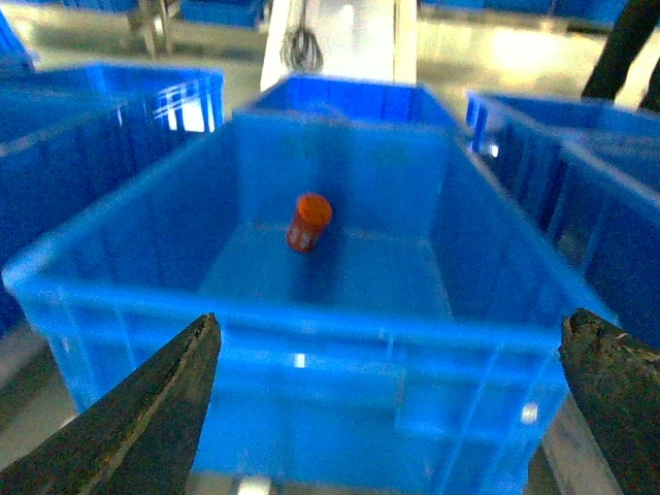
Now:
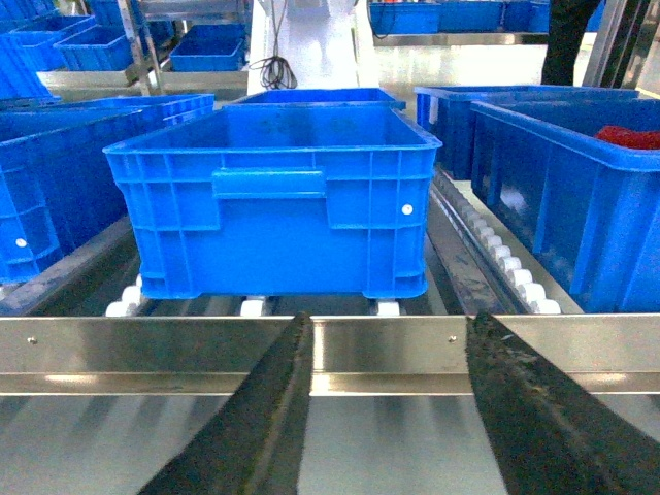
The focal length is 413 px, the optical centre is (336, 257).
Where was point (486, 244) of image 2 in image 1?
hidden
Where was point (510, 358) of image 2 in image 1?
on the gripper
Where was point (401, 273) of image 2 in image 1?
[493, 488]
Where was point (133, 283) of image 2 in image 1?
hidden
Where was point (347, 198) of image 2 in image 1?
[433, 399]
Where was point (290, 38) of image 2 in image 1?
[320, 5]
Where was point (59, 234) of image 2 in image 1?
out of view
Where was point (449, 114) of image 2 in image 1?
[524, 153]
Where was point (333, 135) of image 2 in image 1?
[374, 165]
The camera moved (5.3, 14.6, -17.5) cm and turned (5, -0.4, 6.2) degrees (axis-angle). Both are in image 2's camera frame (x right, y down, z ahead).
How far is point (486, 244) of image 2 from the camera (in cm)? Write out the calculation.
Same point in image 1: hidden, so can't triangulate
Depth by eye ≈ 60.8 cm
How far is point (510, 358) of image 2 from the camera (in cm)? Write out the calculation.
Same point in image 1: it moves with the camera, so can't triangulate
Depth by eye ≈ 7.8 cm
